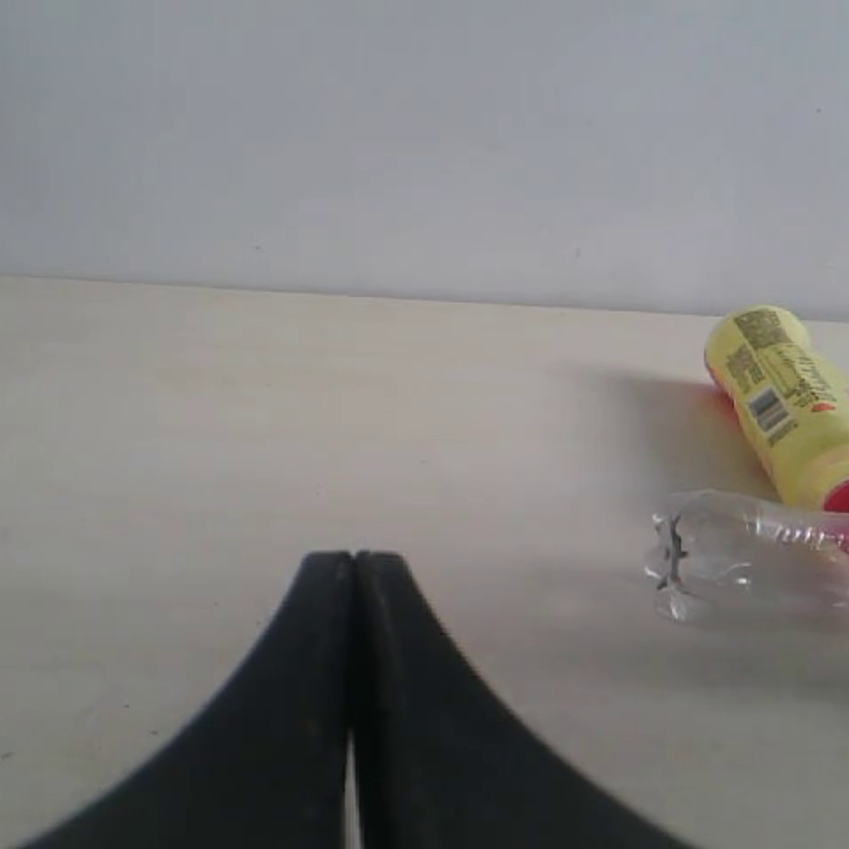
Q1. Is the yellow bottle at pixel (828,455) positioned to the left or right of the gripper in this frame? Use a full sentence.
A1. Horizontally, the yellow bottle at pixel (828,455) is offset from the gripper to the right.

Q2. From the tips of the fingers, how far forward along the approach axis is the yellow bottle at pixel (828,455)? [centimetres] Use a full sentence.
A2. To be level with the yellow bottle at pixel (828,455), the gripper must still advance 30.4 centimeters.

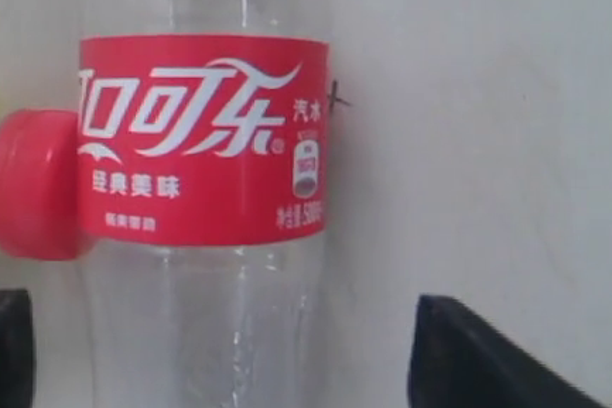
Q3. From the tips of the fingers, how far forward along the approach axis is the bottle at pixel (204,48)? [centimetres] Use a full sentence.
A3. To be level with the bottle at pixel (204,48), the gripper must still advance 3.7 centimeters.

